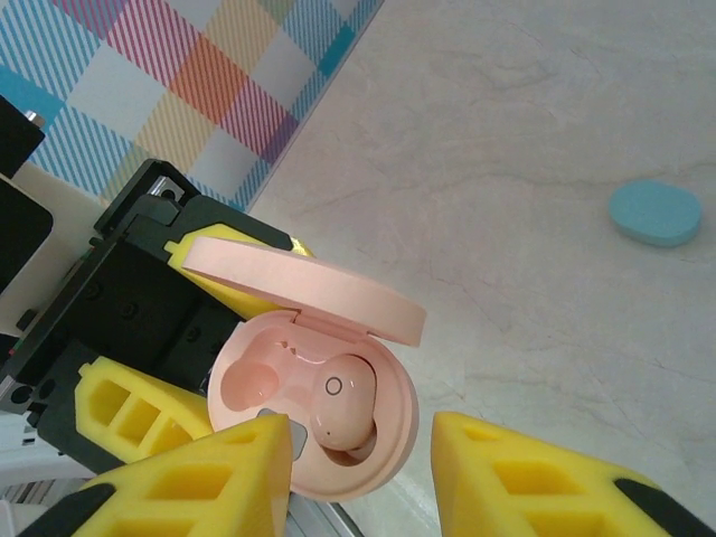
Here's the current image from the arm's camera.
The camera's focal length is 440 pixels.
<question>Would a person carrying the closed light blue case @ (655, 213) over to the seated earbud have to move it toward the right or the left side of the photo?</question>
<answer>left</answer>
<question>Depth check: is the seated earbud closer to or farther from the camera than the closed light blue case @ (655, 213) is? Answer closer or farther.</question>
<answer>closer</answer>
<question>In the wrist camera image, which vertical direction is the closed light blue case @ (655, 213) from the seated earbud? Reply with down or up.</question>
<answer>up</answer>
